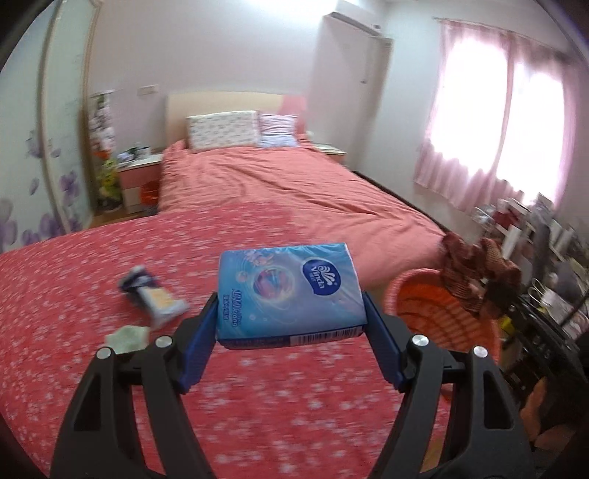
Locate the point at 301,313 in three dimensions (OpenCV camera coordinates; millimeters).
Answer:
(4, 32, 98)

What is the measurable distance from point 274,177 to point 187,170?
569 mm

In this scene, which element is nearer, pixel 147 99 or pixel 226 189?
pixel 226 189

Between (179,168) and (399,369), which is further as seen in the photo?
(179,168)

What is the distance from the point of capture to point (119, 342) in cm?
17.4

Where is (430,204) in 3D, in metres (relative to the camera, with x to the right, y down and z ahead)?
(1.576, -0.427, 2.247)

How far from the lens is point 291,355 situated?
0.773ft

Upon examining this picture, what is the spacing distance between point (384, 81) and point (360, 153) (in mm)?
1153

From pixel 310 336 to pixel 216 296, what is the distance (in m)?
0.05

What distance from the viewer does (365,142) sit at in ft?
9.38

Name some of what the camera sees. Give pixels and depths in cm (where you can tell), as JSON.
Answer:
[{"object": "basket", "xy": [423, 306], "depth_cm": 43.9}, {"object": "floral bedspread", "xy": [74, 295]}, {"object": "blue tissue pack", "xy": [289, 291], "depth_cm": 10.5}, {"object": "pink bed", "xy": [295, 184], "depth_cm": 133.1}]

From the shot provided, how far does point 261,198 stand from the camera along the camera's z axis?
1.12 meters

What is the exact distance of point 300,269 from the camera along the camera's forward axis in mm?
112

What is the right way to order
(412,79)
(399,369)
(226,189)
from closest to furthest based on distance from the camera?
(399,369), (226,189), (412,79)

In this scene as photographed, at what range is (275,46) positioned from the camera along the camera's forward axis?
5.438 feet

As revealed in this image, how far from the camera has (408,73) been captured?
1962 millimetres

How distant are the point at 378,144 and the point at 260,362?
10.144 feet

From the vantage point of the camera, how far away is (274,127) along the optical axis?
201.5cm
